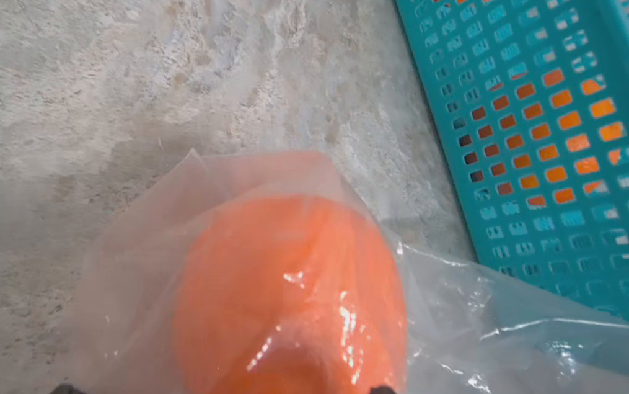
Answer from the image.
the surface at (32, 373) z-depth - 106 mm
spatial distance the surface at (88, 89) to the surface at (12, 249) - 58 mm
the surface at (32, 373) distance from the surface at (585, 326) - 248 mm
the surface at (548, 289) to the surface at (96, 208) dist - 228 mm
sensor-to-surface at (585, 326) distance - 243 mm
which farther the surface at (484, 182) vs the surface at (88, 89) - the surface at (484, 182)
